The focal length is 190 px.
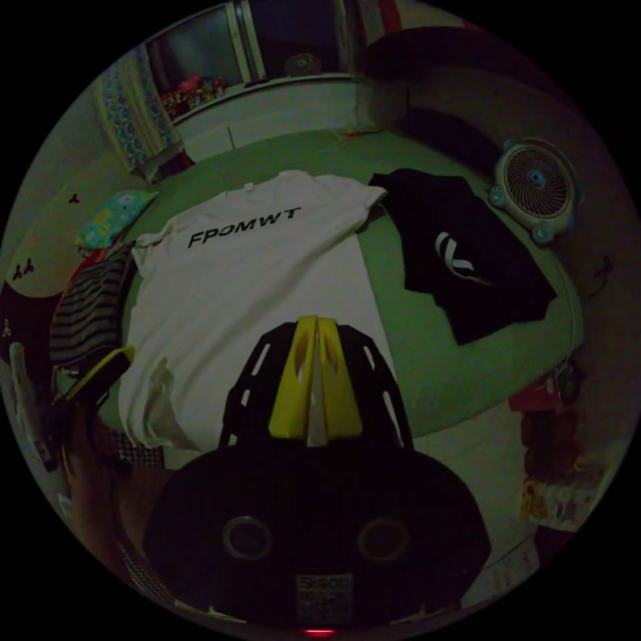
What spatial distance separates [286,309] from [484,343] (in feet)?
1.117

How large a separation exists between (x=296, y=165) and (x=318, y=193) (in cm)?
34.2

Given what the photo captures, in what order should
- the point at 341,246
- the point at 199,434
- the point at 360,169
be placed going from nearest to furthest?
the point at 199,434 < the point at 341,246 < the point at 360,169

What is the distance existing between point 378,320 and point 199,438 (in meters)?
0.342

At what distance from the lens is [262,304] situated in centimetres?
30.2

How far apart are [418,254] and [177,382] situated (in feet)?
1.603

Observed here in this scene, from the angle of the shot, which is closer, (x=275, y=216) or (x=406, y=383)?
(x=406, y=383)

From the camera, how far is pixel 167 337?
0.305 m

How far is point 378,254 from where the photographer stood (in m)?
0.326

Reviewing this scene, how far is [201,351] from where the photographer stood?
0.282 metres

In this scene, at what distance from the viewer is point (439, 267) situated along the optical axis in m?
0.270

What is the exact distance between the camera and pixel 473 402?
227 mm

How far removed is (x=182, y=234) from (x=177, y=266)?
0.470 feet

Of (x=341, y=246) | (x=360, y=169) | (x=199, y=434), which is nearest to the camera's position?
(x=199, y=434)

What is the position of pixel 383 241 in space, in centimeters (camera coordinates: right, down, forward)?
(11.8, -16.4, 33.6)

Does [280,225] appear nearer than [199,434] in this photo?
No

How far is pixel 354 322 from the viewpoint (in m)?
0.273

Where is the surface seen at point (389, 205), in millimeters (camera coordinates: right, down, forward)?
(149, -267, 357)

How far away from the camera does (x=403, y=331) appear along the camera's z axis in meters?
0.270

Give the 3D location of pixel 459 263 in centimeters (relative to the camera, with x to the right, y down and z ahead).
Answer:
(21.3, -9.7, 23.9)

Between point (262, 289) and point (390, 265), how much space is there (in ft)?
0.758

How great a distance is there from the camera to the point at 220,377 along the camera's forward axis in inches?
10.41

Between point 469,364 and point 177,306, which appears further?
point 177,306
